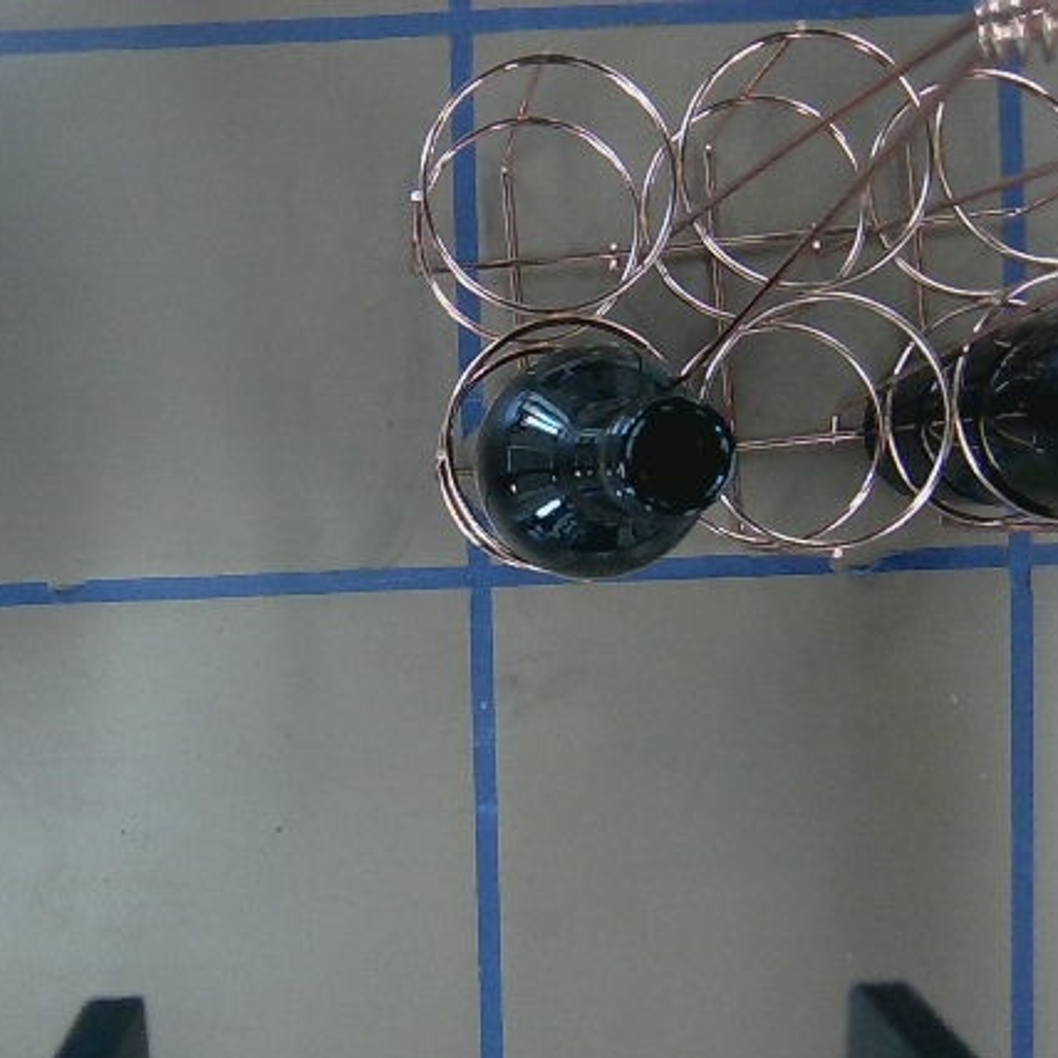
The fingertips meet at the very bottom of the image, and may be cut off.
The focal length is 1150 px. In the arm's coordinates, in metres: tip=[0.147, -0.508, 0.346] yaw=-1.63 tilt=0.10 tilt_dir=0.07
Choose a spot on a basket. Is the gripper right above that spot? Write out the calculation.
Basket: pixel (600, 174)
Spot straight below the gripper: (445, 731)
Error right in the picture ≈ 0.070 m
Error up in the picture ≈ 0.242 m
Picture right, in the arm's axes = (cos(yaw), sin(yaw)) = (cos(-1.63), sin(-1.63)) = (-0.059, -0.998)
Picture up, in the arm's axes = (-sin(yaw), cos(yaw)) = (0.998, -0.059)
Move = error right · picture right + error up · picture up = 0.070 · (-0.059, -0.998) + 0.242 · (0.998, -0.059) = (0.237, -0.084) m
Goal = tip + move = (0.147, -0.508) + (0.237, -0.084) = (0.384, -0.592) m
Distance to move = √(0.237² + (-0.084)²) = 0.251 m
Lined up (within 0.02 m)? 0.251 ≥ 0.02, so no
